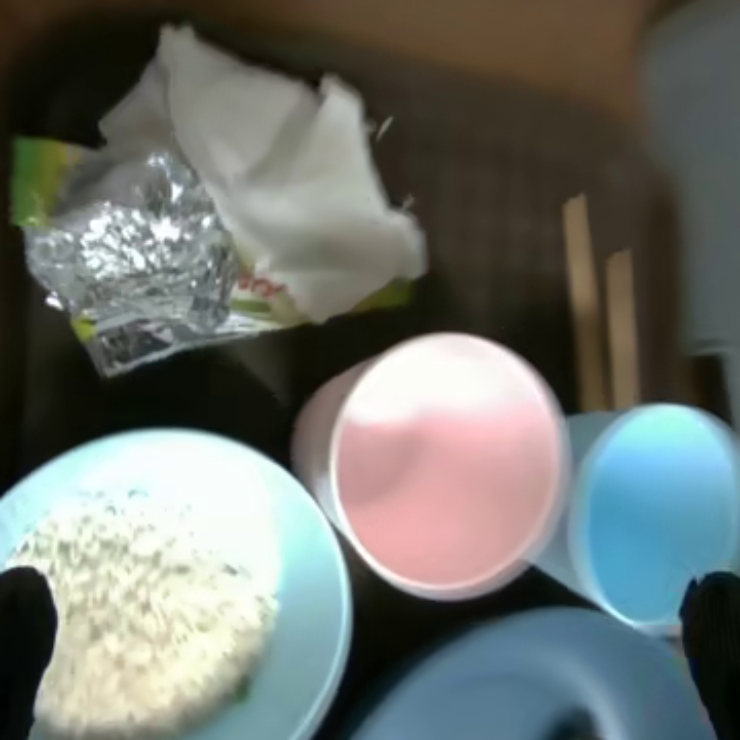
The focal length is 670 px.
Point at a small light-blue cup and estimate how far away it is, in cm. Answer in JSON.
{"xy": [660, 516], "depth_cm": 25.7}
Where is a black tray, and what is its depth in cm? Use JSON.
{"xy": [490, 151], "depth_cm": 30.2}
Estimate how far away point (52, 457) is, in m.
0.230
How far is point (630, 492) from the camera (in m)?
0.269
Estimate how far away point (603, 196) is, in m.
0.324
